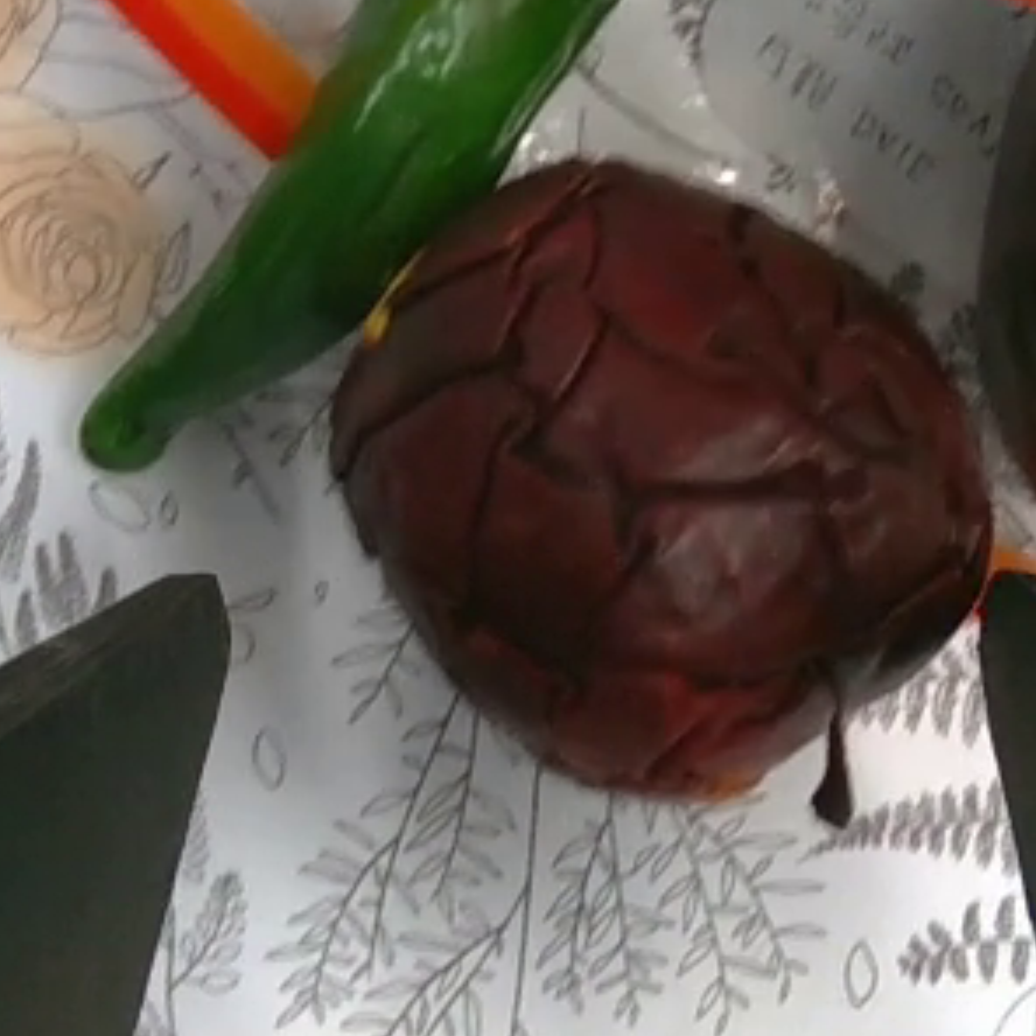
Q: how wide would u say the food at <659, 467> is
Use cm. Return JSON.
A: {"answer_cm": 6.1}
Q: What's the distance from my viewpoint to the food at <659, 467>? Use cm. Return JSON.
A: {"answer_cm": 13.0}
